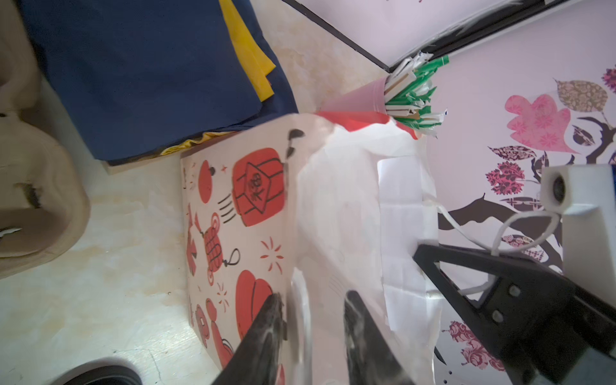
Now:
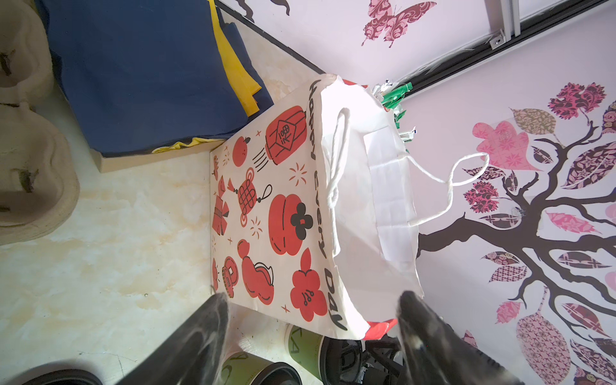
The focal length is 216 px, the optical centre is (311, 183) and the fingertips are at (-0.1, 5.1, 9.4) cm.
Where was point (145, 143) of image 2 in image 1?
[152, 145]
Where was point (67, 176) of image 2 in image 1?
[73, 194]
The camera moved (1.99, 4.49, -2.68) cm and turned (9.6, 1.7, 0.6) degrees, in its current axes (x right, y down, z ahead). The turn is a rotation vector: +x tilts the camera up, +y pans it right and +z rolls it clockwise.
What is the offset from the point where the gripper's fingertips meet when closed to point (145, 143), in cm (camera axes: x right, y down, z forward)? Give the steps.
In image 1: (152, 145)
Lens distortion: small
With the camera's turn undone = (152, 145) rotated by (-9.6, -1.7, -0.6) degrees = (144, 183)
Parallax in y = 183 − 143 = 40 px
Pixels from centre = 183 − 183 = 0 px
Depth = (focal length × move down − pixels from centre × move ahead) / parallax = (216 × 4.49 − 0 × (-2.68)) / 40 = (969.84 − 0) / 40 = 969.84 / 40 = 24.2 cm
Right of the camera ≈ -18.7 cm
Down from the camera ≈ -4.2 cm
From the fingertips = (right, down, depth) − fingertips = (-18.7, -4.2, 24.2) − (-0.1, 5.1, 9.4) = (-18.6, -9.3, 14.8) cm
Between the fingers? no
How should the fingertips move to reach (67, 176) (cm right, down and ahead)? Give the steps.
In image 1: (73, 194)
Lens distortion: small
With the camera's turn undone = (73, 194) rotated by (-9.6, -1.7, -0.6) degrees = (52, 235)
Parallax in y = 235 − 176 = 59 px
Pixels from centre = 235 − 183 = 52 px
Depth = (focal length × move down − pixels from centre × move ahead) / parallax = (216 × 4.49 − 52 × (-2.68)) / 59 = (969.84 − (-139.36)) / 59 = 1109.2 / 59 = 18.8 cm
Right of the camera ≈ -21.4 cm
Down from the camera ≈ -0.5 cm
From the fingertips = (right, down, depth) − fingertips = (-21.4, -0.5, 18.8) − (-0.1, 5.1, 9.4) = (-21.3, -5.6, 9.4) cm
Between the fingers? no
